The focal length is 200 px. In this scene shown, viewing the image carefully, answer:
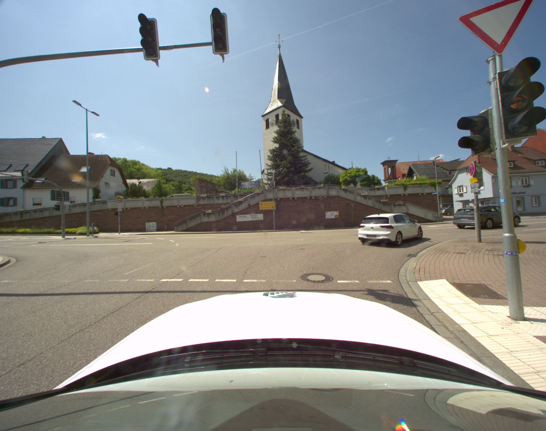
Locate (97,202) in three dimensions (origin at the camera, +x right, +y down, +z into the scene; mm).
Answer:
(-25460, -1605, 29027)

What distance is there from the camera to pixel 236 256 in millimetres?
7806

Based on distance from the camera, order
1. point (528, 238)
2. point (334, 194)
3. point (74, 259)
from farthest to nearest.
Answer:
point (334, 194), point (528, 238), point (74, 259)

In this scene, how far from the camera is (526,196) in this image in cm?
2792

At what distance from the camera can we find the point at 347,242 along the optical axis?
1062 centimetres

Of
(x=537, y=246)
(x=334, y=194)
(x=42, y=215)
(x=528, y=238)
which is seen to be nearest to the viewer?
(x=537, y=246)

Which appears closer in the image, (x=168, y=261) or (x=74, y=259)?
(x=168, y=261)

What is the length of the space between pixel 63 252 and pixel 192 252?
717 centimetres

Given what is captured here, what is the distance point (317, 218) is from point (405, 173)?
36095 mm

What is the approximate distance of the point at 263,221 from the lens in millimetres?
26455

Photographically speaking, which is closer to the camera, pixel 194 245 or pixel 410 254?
pixel 410 254

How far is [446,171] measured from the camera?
137 ft

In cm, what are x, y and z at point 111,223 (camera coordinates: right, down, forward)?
(-2351, 134, 2914)

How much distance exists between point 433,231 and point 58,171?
53.0 m

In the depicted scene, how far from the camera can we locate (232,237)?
15.6 m

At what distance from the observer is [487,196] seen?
1142 inches

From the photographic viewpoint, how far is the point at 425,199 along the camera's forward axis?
94.8 ft

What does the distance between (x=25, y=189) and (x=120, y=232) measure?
19.5 m

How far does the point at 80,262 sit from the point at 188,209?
22.8 m

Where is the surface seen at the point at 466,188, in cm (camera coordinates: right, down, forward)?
(2979, -395, 3201)

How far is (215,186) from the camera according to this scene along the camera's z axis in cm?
3982

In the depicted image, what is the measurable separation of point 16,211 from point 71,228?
42.7ft

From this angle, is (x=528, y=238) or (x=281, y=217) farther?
(x=281, y=217)
